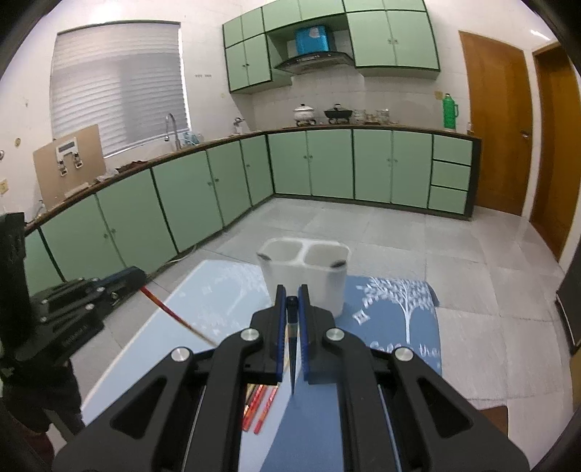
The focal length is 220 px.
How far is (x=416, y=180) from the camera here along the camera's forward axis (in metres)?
1.709

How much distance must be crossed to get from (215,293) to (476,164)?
2.080 metres

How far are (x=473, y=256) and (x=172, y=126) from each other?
9.125 feet

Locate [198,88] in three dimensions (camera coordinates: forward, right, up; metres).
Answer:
(1.895, -1.019, 1.634)

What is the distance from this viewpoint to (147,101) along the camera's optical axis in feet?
4.803

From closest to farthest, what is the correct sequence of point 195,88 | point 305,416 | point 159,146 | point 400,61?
point 305,416, point 400,61, point 159,146, point 195,88

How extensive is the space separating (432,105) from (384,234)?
155.0cm

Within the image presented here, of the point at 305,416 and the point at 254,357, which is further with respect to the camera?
the point at 305,416

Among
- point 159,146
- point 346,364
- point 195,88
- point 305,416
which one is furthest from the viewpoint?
point 195,88

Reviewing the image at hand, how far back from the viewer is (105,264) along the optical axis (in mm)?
1039

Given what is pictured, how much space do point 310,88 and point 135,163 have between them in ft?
6.834

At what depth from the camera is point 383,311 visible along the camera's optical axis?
379mm

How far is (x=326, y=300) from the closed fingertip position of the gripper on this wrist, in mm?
252

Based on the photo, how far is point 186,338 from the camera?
0.366 meters

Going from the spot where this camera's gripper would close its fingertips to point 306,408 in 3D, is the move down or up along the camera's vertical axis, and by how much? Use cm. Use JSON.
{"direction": "down", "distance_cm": 20.2}

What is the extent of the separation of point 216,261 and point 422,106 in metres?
2.425

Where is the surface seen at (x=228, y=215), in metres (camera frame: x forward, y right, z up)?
(1.932, -0.561, 0.194)

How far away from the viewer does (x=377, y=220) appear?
5.910ft

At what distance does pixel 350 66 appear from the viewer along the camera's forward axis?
1867mm

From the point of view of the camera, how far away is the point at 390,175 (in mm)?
1821

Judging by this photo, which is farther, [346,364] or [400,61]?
[400,61]

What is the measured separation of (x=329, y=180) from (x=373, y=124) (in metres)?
0.722

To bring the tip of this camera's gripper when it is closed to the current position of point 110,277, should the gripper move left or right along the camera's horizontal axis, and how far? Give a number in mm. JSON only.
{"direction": "left", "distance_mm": 155}

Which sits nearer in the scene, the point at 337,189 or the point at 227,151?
the point at 227,151

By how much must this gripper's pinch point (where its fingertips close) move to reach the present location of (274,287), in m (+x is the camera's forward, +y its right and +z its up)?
(0.259, -0.031, -0.052)

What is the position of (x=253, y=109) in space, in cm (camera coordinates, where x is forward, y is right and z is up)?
(270.4, -52.5, 178.3)

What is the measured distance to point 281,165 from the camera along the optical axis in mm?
2343
